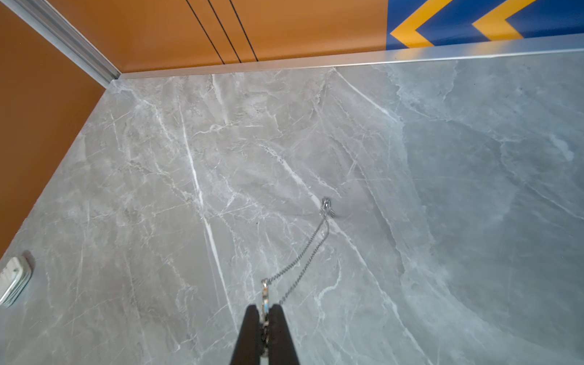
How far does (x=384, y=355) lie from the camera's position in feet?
0.660

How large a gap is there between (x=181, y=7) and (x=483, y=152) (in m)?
0.432

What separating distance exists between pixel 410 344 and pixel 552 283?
4.12 inches

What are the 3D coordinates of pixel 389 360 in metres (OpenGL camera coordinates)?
(0.073, -0.127, -0.199)

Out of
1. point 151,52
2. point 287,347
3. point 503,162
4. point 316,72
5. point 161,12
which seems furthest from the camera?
point 151,52

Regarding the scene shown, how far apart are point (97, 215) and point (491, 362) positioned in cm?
48.1

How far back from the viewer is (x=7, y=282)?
33.3 cm

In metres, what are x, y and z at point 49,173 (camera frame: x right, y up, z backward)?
(-0.513, 0.018, -0.458)

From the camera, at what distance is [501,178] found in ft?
0.755

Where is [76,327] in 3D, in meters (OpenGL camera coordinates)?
(-0.276, -0.173, -0.284)

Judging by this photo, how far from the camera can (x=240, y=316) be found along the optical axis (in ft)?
0.784

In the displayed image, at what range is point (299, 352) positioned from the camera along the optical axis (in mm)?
215

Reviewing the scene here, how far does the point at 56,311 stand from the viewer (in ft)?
0.994

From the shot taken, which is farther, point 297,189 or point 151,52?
point 151,52

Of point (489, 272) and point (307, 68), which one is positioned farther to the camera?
point (307, 68)

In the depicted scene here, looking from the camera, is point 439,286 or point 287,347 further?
point 439,286

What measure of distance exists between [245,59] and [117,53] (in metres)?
0.324

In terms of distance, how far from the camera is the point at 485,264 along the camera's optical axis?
0.685 ft

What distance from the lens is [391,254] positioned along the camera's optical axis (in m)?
0.228

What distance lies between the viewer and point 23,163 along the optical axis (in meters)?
0.423

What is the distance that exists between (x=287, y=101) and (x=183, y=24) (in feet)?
0.771

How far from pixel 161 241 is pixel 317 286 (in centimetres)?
20.6

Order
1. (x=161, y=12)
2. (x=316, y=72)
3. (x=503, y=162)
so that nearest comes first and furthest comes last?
(x=503, y=162) < (x=316, y=72) < (x=161, y=12)
